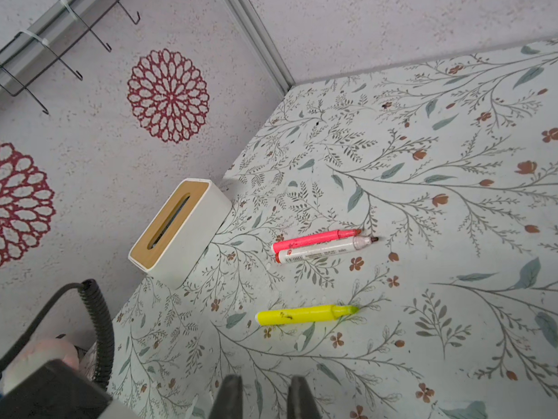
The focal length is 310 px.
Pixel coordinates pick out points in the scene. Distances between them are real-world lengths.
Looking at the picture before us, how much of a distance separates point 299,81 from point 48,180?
1.890 ft

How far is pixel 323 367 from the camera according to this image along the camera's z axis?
286 millimetres

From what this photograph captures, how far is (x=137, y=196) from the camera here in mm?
628

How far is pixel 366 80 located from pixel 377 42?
6.8cm

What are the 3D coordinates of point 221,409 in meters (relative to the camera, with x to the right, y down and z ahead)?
(-0.014, 0.047, 0.074)

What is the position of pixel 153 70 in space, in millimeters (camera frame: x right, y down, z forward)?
(-252, -258, 606)

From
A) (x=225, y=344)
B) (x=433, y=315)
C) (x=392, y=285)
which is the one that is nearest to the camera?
(x=433, y=315)

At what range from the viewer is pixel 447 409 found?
8.62 inches

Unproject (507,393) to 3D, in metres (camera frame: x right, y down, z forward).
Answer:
(0.153, 0.116, 0.208)

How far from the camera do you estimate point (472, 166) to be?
329 millimetres

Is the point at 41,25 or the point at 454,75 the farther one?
the point at 41,25

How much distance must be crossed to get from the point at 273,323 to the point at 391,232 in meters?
0.16

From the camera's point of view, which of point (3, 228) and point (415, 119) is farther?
point (3, 228)

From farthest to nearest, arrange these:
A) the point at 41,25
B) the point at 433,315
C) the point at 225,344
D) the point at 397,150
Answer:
1. the point at 41,25
2. the point at 397,150
3. the point at 225,344
4. the point at 433,315

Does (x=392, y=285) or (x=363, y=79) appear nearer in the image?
(x=392, y=285)

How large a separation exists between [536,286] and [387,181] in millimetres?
180

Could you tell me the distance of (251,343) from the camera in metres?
0.35

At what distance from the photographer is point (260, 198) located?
0.52m

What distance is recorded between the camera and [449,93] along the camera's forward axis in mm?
412

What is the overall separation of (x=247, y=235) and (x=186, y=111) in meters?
0.33

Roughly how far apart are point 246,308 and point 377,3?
488 millimetres

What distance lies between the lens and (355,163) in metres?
0.43

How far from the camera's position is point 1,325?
1.712 ft
